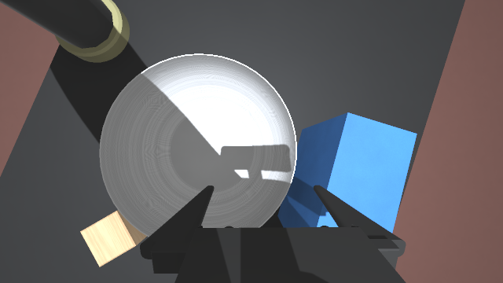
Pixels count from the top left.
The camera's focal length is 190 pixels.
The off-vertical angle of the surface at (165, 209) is 33°.
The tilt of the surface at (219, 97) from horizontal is 40°.
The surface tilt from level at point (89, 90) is 0°.
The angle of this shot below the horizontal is 87°.
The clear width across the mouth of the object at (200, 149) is 7.7 inches.
